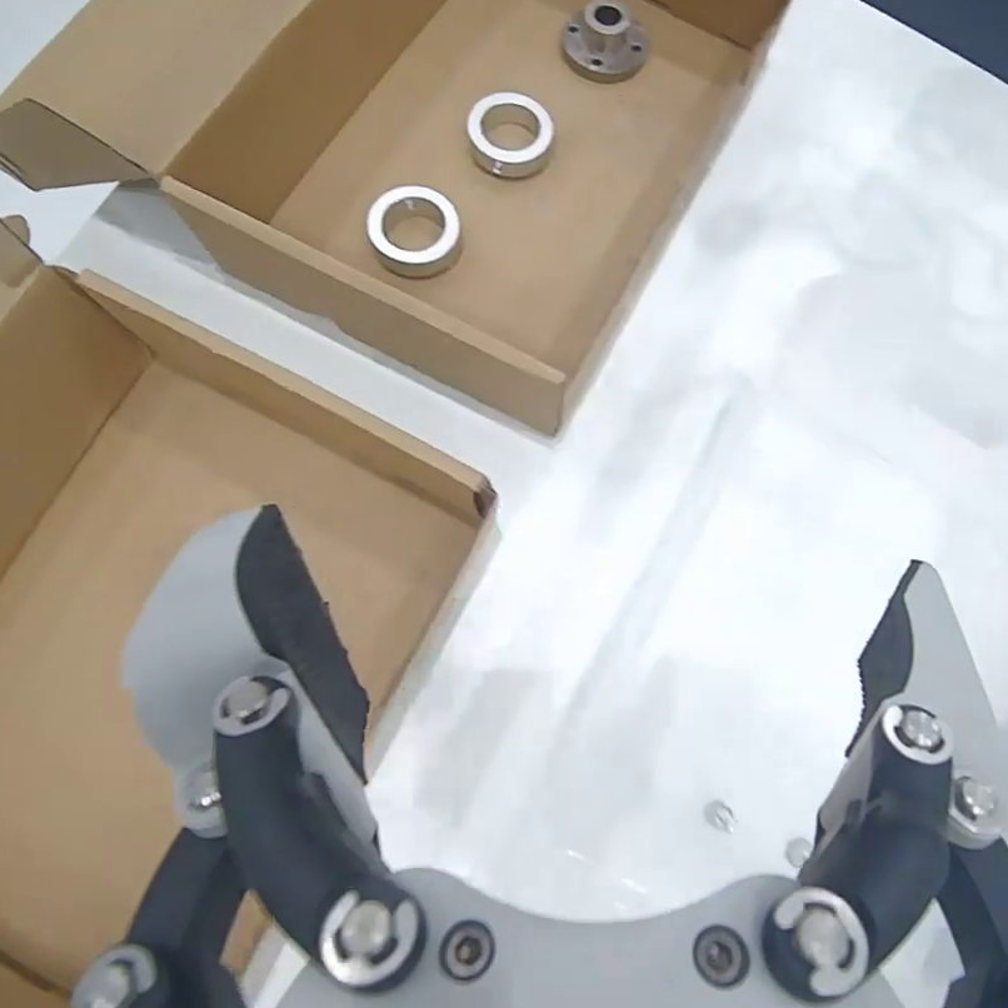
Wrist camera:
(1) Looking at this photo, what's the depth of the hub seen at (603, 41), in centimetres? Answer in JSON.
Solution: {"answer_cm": 36.0}
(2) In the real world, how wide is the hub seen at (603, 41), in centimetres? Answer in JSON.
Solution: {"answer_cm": 5.0}
